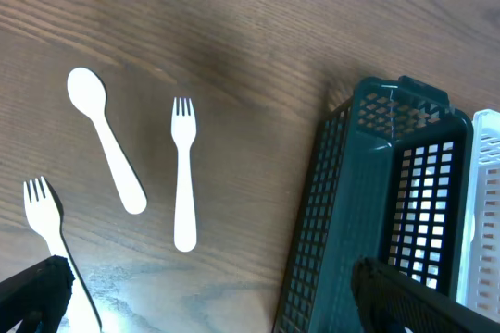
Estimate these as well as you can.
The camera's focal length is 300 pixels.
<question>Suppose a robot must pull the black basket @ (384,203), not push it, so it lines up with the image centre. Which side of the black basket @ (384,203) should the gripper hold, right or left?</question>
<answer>Left.</answer>
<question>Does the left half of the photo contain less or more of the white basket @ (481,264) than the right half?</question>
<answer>Less.</answer>
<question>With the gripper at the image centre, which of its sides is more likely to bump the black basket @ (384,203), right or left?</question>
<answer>Right.</answer>
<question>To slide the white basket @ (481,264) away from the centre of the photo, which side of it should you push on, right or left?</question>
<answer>Left.</answer>
